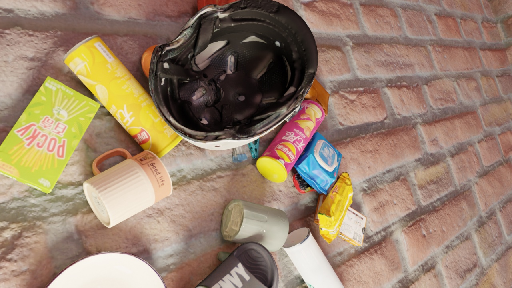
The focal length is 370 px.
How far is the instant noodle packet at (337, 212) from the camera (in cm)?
80.8
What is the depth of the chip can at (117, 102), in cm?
60.5
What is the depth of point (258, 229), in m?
0.652
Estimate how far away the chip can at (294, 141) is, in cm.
81.8
